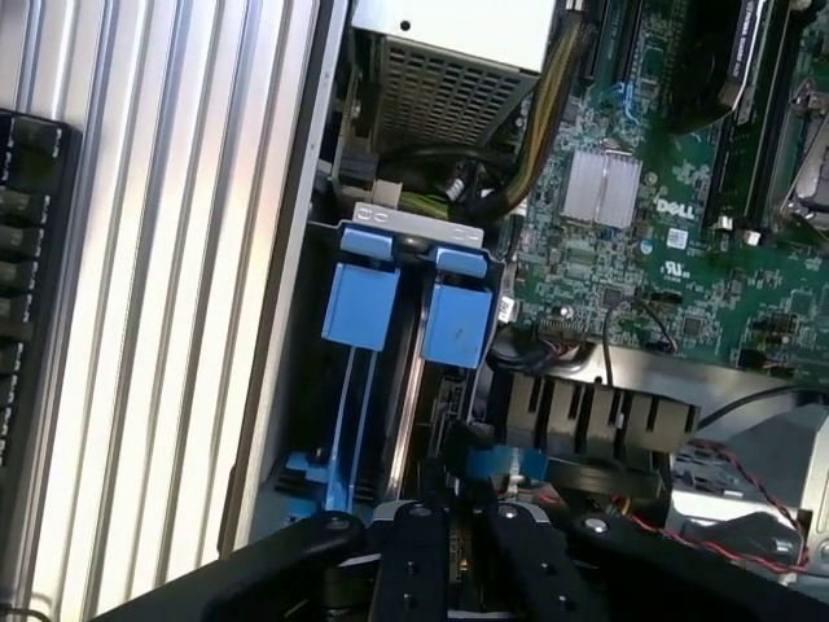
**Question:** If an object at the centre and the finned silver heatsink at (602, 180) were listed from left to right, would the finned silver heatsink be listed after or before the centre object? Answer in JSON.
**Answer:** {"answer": "after"}

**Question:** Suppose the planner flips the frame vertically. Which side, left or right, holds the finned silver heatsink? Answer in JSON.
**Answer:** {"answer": "right"}

